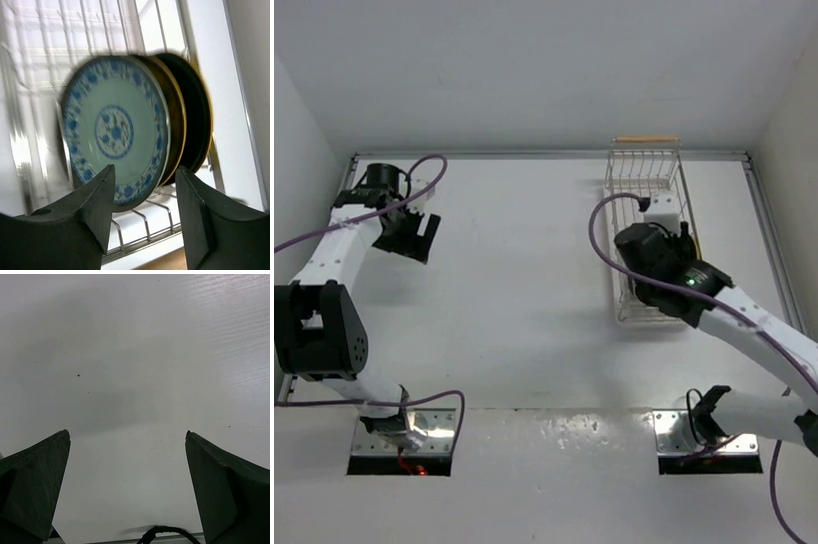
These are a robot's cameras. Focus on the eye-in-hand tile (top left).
lateral delta fingertips to the dish rack at pixel (79, 33) -> 98 mm to the left
Looking down from my wrist, is the amber plate at pixel (176, 129) off to my left? Return a boolean. -> False
The gripper tips — how far from the pale blue plate at pixel (115, 132)? -> Around 87 mm
